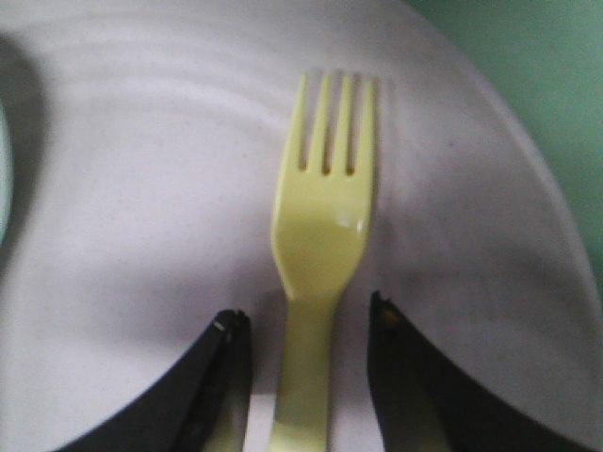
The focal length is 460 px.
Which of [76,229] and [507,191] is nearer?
[507,191]

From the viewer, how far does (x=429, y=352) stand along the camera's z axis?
0.088m

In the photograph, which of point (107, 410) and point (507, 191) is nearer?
point (507, 191)

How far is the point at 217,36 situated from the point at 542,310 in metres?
0.103

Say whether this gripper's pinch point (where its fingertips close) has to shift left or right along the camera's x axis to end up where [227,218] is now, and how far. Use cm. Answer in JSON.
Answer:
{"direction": "left", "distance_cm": 2.2}

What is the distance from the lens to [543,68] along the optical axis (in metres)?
0.119

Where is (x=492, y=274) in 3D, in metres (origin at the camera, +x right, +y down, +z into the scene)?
(0.048, 0.015, 0.115)

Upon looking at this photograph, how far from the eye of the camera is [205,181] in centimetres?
12.5

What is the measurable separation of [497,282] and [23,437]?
0.462 feet

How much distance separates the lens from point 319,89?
11.9 cm

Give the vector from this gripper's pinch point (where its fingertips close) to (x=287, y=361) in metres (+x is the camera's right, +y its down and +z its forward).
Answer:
(-0.006, 0.007, 0.009)

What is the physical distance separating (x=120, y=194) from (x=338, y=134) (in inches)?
2.41

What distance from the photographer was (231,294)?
130 millimetres

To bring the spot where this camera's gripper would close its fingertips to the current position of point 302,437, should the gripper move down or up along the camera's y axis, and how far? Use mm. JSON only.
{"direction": "down", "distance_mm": 28}

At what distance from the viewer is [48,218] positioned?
5.07 inches

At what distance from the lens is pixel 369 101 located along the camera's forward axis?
117 millimetres

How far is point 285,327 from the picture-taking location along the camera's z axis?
130 mm

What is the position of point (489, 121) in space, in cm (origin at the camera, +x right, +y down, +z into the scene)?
(4.3, -2.1, 10.6)

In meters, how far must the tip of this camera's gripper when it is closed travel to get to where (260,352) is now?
0.021

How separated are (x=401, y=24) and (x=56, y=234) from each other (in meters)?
0.106

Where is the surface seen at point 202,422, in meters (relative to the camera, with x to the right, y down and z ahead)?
(-0.015, 0.032, 0.071)

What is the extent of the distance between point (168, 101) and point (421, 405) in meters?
0.094

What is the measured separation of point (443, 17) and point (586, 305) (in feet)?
0.250

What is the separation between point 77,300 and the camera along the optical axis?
131mm
